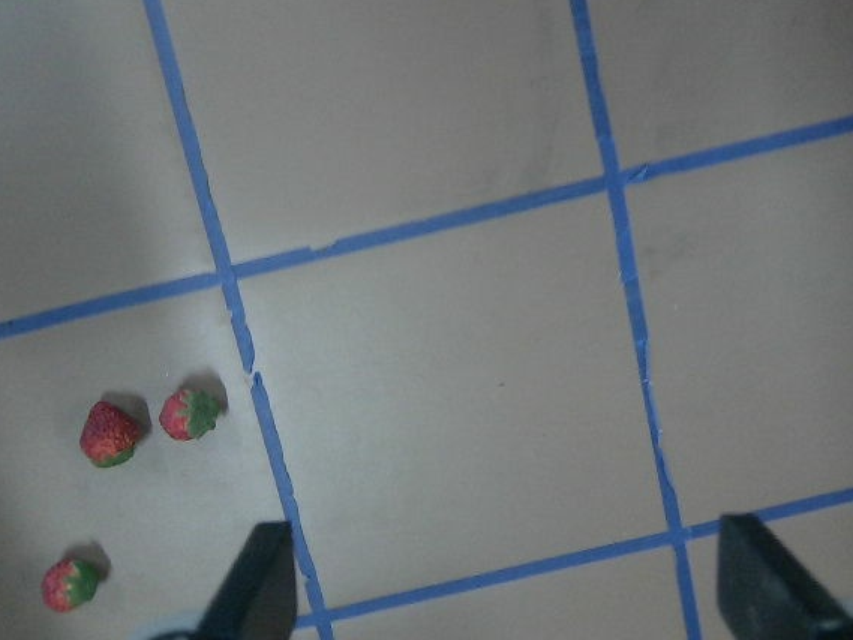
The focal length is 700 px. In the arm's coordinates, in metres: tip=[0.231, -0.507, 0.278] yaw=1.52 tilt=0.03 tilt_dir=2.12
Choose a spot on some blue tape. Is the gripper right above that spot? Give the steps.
Blue tape: at (269, 426)
Where the gripper would land: (461, 336)
Offset right in the picture ~ -0.123 m
Offset up in the picture ~ -0.055 m
Picture right, in the arm's axes = (cos(yaw), sin(yaw)) = (cos(1.52), sin(1.52)) = (0.051, 0.999)
Picture up, in the arm's axes = (-sin(yaw), cos(yaw)) = (-0.999, 0.051)
Move = offset right * picture right + offset up * picture up = -0.123 * (0.051, 0.999) + (-0.055) * (-0.999, 0.051) = (0.049, -0.126) m
New position = tip + move = (0.231, -0.507) + (0.049, -0.126) = (0.280, -0.633) m
Length of the move = sqrt(0.049**2 + (-0.126)**2) = 0.135 m
Lined up (within 0.02 m)? 0.135 >= 0.02, so no
